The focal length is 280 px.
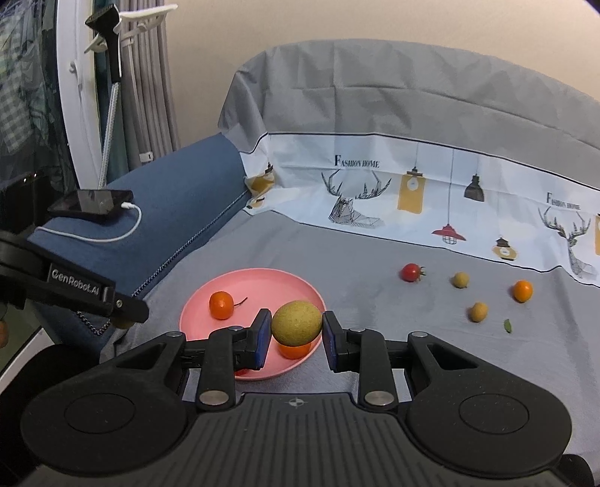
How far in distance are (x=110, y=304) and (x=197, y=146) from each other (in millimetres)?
594

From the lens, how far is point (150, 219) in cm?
40.3

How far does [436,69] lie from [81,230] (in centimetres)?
80.7

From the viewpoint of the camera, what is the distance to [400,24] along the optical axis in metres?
0.561

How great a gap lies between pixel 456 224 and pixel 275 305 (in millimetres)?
463

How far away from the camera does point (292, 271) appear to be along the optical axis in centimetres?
48.5

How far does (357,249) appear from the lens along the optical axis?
53.4 cm

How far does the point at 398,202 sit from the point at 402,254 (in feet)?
0.622

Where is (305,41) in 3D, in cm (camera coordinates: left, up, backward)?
(-2.1, 57.1, -61.1)

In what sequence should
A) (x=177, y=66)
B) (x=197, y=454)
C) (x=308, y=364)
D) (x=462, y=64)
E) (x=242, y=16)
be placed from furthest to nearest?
(x=177, y=66) → (x=242, y=16) → (x=462, y=64) → (x=308, y=364) → (x=197, y=454)

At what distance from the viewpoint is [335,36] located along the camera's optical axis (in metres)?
0.648

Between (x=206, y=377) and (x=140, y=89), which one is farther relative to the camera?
(x=140, y=89)

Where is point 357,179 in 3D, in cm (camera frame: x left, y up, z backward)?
(-14.8, 17.8, -67.6)

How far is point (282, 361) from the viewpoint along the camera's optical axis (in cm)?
32.5

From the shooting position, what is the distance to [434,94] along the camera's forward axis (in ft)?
1.799

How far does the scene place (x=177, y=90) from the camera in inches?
36.84

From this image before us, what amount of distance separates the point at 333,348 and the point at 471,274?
0.466 meters

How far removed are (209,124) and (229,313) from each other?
879 mm

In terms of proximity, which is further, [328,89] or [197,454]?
[328,89]

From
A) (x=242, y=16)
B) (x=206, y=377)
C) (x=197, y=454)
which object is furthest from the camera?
(x=242, y=16)

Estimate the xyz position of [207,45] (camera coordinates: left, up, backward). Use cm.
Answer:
(33.1, 75.7, -79.1)

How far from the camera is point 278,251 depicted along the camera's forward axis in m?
0.529

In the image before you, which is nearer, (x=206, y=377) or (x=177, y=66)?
(x=206, y=377)
